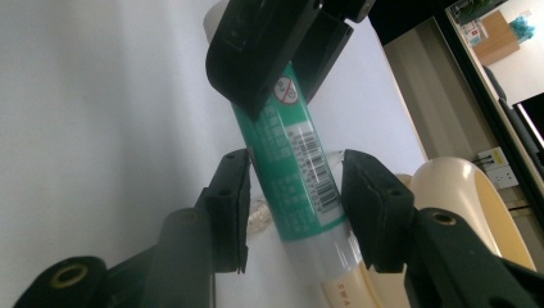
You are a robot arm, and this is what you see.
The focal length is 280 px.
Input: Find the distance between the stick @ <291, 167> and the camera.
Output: It's 8.7 centimeters away.
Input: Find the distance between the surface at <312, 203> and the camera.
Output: It's 8.6 centimeters away.
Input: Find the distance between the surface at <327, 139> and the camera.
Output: It's 25.9 centimeters away.
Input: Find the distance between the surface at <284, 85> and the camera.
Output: It's 8.9 centimeters away.
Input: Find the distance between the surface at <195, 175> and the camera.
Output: It's 15.0 centimeters away.
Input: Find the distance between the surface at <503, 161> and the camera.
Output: It's 113.1 centimeters away.
